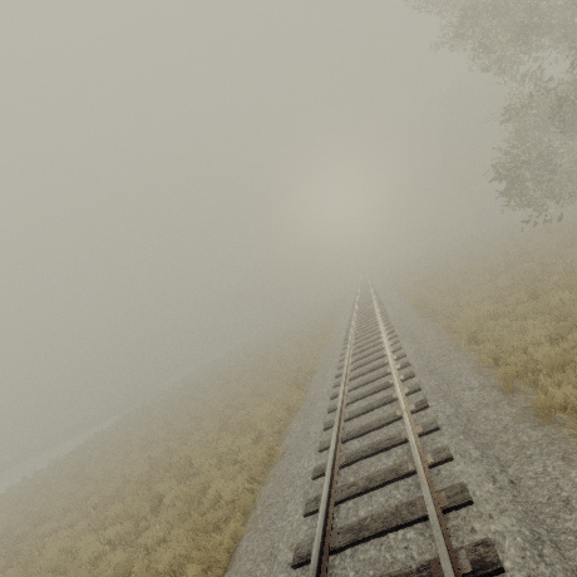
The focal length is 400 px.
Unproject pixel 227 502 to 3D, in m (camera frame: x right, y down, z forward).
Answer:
(-1.36, 4.80, 9.22)

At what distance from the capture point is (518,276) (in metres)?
16.1

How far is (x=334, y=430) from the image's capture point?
28.5 feet

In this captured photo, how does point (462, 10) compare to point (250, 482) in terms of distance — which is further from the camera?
point (462, 10)

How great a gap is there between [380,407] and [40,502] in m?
18.0

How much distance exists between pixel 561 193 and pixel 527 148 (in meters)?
2.61

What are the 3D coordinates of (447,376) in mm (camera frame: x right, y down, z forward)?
(3795, 2107, 9616)

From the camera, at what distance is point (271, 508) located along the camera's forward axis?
7633mm

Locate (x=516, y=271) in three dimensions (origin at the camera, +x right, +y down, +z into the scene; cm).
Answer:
(1009, -76, 1764)

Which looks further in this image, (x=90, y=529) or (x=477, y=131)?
(x=477, y=131)

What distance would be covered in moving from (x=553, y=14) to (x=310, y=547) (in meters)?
18.2

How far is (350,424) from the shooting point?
30.3ft

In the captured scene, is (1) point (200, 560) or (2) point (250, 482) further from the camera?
(2) point (250, 482)

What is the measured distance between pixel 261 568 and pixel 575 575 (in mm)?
4092

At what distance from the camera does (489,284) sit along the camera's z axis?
17841 mm

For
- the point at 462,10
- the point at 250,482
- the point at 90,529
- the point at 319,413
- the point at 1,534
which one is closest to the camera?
the point at 250,482

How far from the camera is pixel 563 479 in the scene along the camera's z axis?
4813 mm

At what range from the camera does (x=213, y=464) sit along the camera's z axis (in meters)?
12.4

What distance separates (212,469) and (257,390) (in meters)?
7.94

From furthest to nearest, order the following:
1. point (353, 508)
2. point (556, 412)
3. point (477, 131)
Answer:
point (477, 131)
point (556, 412)
point (353, 508)
